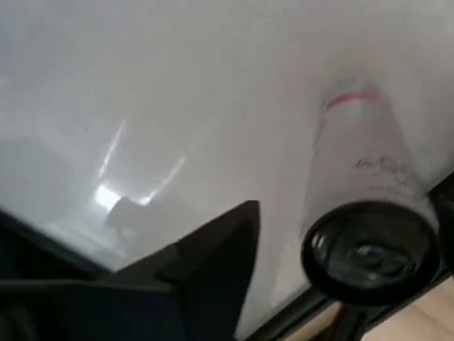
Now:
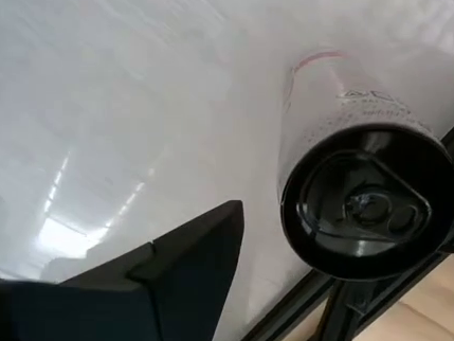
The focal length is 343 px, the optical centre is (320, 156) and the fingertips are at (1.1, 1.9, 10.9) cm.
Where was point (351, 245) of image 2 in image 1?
[354, 279]
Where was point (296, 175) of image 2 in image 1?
[314, 226]
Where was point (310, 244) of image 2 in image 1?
[322, 273]
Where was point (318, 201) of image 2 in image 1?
[330, 247]
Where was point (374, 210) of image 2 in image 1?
[372, 258]
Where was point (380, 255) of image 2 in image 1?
[376, 289]
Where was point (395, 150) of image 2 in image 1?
[391, 220]
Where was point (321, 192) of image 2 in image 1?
[333, 240]
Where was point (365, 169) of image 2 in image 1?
[368, 230]
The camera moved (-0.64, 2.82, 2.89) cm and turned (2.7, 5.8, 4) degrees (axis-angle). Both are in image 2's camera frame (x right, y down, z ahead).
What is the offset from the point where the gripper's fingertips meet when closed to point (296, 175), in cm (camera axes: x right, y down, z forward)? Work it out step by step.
Match in image 1: (314, 226)
Lens distortion: small
Corrected for the turn = (314, 226) rotated by (-2.7, -5.8, -4) degrees = (284, 245)
Parallax in y = 245 - 175 = 70 px
Pixels from centre = 245 - 156 = 89 px
Depth = (focal length × move down - pixels from centre × move ahead) / parallax = (343 × 2.82 - 89 × 2.89) / 70 = (967.26 - 257.21) / 70 = 710.05 / 70 = 10.1 cm
Right of the camera = (x - centre x) × depth / focal length = (296 - 320) × 10.1 / 343 = -0.7 cm
Down from the camera = (y - centre y) × depth / focal length = (175 - 156) × 10.1 / 343 = 0.6 cm
From the fingertips = (right, down, depth) - fingertips = (-0.7, 0.6, 10.1) - (1.1, 1.9, 10.9) = (-1.8, -1.3, -0.8) cm
Would closing now pinch that exact spot? maybe
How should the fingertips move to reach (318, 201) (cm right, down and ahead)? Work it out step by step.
Match in image 1: (330, 247)
Lens distortion: small
Corrected for the turn = (330, 247) rotated by (-2.7, -5.8, -4) degrees = (302, 265)
Parallax in y = 265 - 201 = 64 px
Pixels from centre = 265 - 156 = 109 px
Depth = (focal length × move down - pixels from centre × move ahead) / parallax = (343 × 2.82 - 109 × 2.89) / 64 = (967.26 - 315.01) / 64 = 652.25 / 64 = 10.2 cm
Right of the camera = (x - centre x) × depth / focal length = (318 - 320) × 10.2 / 343 = -0.1 cm
Down from the camera = (y - centre y) × depth / focal length = (201 - 156) × 10.2 / 343 = 1.3 cm
From the fingertips = (right, down, depth) - fingertips = (-0.1, 1.3, 10.2) - (1.1, 1.9, 10.9) = (-1.2, -0.6, -0.7) cm
Would closing now pinch that exact spot? yes
